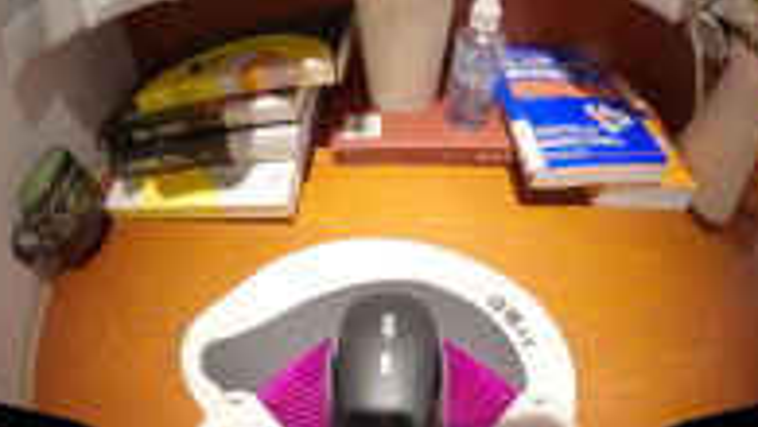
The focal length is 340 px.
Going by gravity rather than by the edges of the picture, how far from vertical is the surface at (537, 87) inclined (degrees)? 83°.
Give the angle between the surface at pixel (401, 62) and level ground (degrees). 84°.
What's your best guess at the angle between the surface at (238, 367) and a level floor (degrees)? 1°.
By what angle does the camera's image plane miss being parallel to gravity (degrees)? 53°.
